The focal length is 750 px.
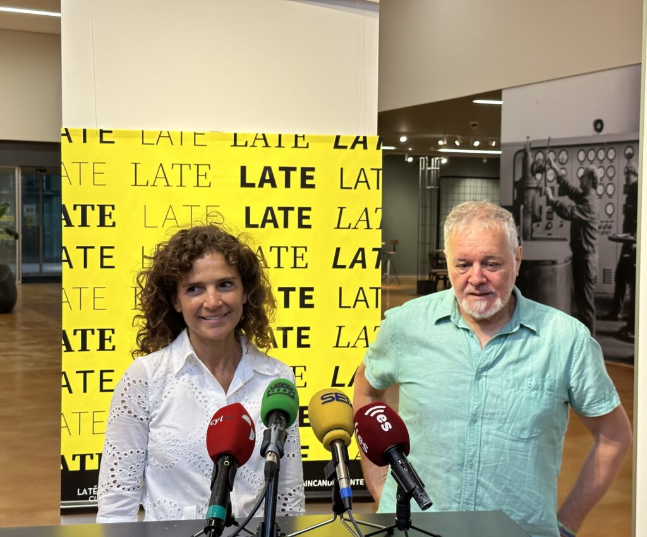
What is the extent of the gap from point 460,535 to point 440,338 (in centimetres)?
71

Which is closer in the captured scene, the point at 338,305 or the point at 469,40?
the point at 338,305

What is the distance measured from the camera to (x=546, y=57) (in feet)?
23.2

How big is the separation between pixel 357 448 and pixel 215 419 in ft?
8.69

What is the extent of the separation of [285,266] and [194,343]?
1.94 metres

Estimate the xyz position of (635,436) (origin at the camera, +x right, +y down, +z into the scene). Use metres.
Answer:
(1.23, 0.66, 2.97)

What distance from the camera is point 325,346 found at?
3.90m

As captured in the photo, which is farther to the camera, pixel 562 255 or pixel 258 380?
pixel 562 255

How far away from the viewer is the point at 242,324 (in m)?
2.05

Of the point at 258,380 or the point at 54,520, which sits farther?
the point at 54,520

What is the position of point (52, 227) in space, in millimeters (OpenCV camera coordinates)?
(-6998, -1051, 19453)

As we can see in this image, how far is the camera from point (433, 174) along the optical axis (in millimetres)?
14359

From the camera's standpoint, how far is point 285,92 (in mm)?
3859

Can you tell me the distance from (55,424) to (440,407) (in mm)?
4785

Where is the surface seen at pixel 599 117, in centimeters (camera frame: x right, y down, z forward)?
(260, -142, 712)

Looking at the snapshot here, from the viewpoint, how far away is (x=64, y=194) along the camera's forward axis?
11.6 ft

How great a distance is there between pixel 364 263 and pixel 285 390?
8.59 feet

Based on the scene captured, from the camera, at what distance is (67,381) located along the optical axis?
3594mm

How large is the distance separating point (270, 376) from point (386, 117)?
29.1 feet

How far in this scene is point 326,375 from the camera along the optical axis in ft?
12.8

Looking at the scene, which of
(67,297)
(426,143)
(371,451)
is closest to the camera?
(371,451)

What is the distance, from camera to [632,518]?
3.07 metres

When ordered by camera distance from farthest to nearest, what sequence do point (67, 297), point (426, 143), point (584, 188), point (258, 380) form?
point (426, 143) → point (584, 188) → point (67, 297) → point (258, 380)
